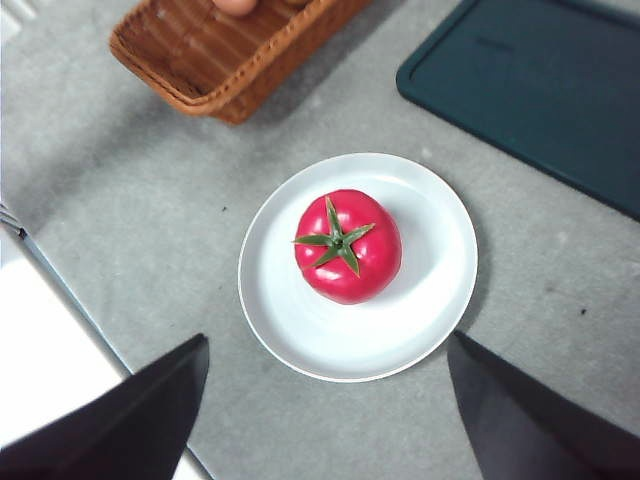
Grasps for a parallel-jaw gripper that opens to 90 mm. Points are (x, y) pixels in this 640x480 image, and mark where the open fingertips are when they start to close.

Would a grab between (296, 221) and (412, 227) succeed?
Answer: Yes

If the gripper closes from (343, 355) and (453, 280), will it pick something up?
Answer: No

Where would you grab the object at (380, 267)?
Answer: [[294, 282], [402, 214]]

